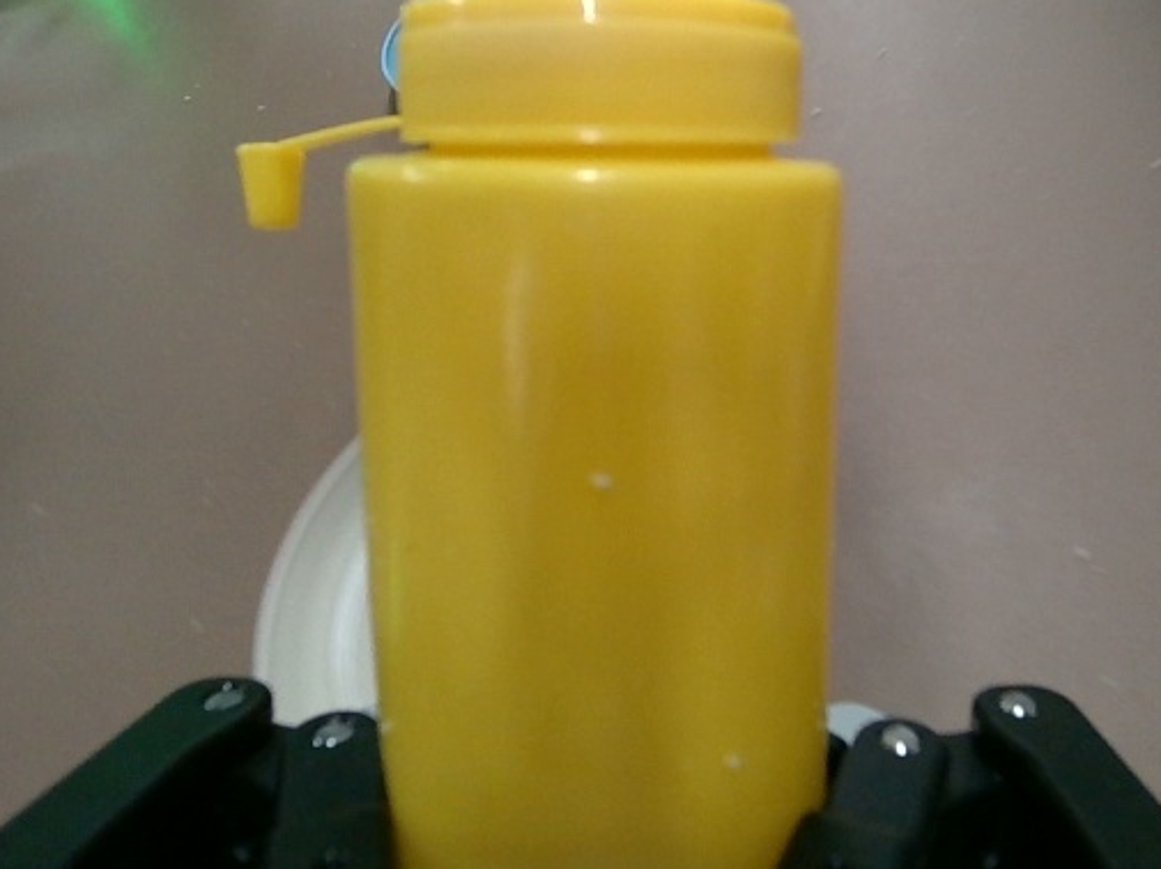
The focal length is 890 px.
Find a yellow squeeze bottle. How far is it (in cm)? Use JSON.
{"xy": [594, 270], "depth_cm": 7.3}
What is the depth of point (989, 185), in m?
0.418
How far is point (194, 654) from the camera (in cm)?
33.5
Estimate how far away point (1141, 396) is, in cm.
32.9
